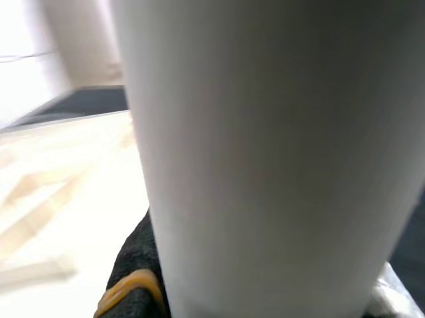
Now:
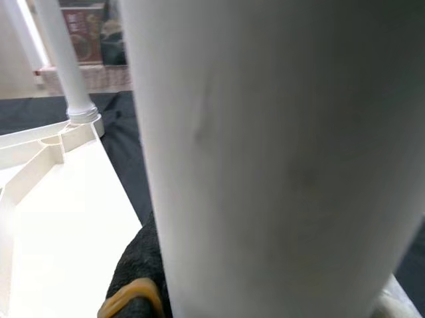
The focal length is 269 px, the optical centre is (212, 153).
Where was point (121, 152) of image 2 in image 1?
hidden
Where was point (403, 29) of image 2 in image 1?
out of view
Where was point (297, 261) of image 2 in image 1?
out of view
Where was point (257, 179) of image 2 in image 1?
out of view
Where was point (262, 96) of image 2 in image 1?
out of view
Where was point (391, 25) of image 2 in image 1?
out of view
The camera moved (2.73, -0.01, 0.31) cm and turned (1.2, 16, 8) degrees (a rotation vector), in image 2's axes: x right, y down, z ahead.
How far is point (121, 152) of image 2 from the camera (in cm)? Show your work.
Match in image 1: hidden, so can't triangulate
Depth ≈ 39.3 cm
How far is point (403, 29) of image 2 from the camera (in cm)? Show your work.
Match in image 1: out of view, so can't triangulate
Depth ≈ 3.7 cm
